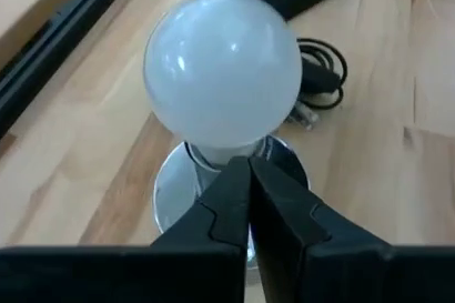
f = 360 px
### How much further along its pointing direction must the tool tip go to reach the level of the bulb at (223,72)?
1.4 centimeters forward.

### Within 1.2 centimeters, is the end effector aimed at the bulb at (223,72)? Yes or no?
No

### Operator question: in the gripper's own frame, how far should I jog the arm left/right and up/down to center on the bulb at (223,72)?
0.7 centimeters left, 2.7 centimeters up.

